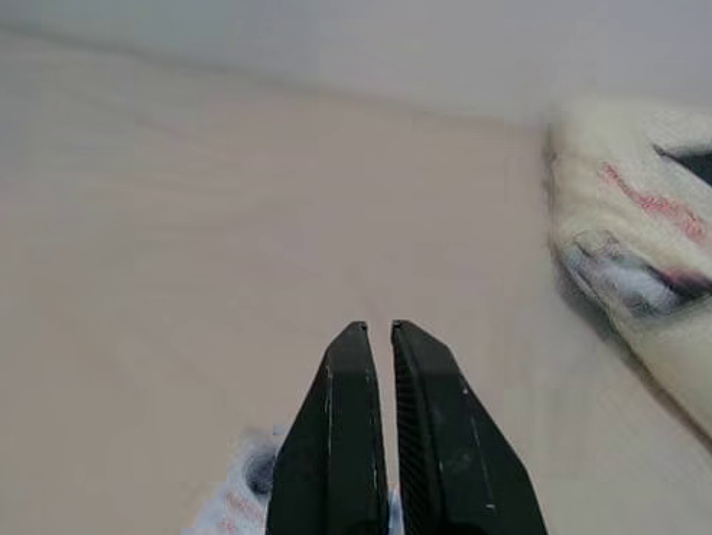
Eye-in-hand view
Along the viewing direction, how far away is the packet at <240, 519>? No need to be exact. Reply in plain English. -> Depth: 15 inches.
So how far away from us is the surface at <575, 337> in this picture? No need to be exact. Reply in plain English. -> Estimated at 24 inches.
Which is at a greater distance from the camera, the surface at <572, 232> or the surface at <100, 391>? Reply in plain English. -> The surface at <572, 232> is deeper.
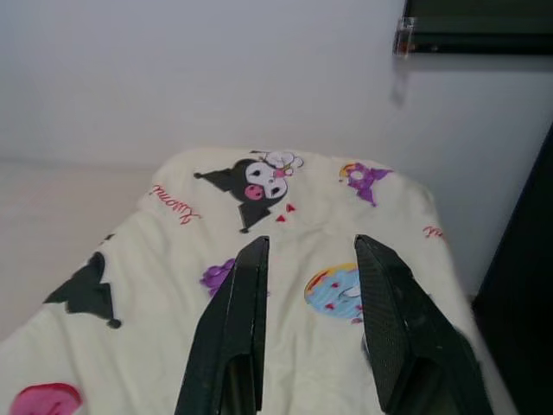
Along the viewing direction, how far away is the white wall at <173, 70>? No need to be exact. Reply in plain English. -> Depth: 34 inches.
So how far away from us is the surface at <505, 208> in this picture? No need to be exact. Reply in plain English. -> Estimated at 38 inches.
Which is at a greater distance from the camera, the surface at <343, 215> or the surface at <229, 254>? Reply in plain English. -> The surface at <343, 215> is deeper.
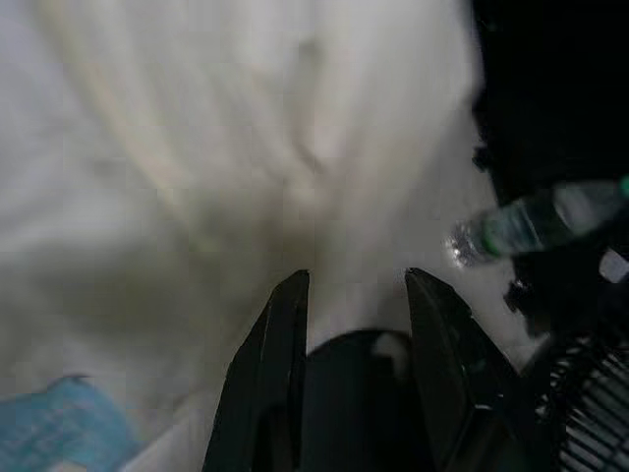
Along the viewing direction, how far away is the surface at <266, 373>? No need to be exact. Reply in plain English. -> Depth: 3 inches.
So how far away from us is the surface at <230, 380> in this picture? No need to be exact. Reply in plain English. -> Estimated at 3 inches.
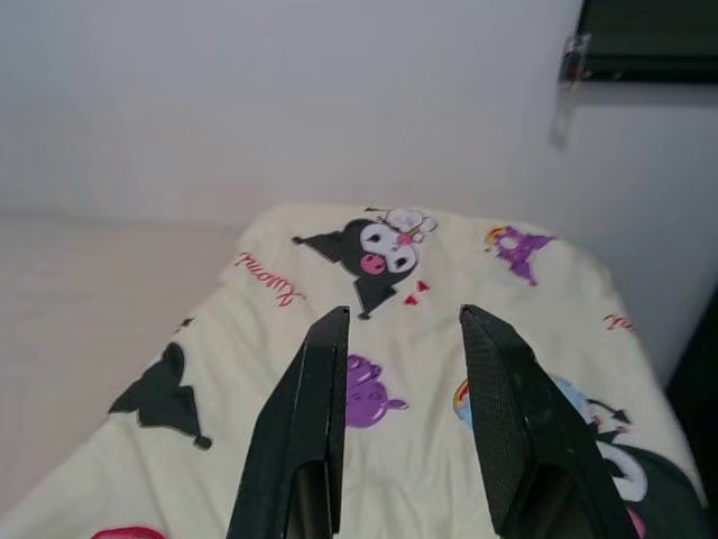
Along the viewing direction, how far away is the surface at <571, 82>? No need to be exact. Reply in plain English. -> Depth: 31 inches.
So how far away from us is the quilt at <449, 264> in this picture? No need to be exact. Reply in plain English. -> Estimated at 30 inches.
